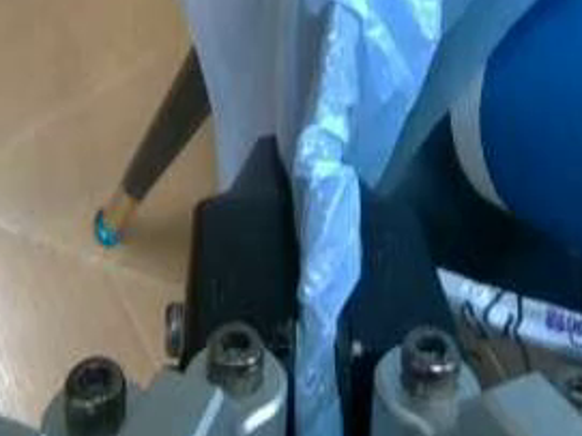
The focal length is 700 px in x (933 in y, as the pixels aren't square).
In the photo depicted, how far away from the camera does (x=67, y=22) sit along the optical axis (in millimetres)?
806

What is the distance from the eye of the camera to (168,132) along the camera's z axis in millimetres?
602

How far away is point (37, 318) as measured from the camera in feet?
2.382

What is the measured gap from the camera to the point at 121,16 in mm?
836

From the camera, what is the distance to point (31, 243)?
2.424ft

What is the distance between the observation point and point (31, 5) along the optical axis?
0.792m

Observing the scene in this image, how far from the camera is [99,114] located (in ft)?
2.624
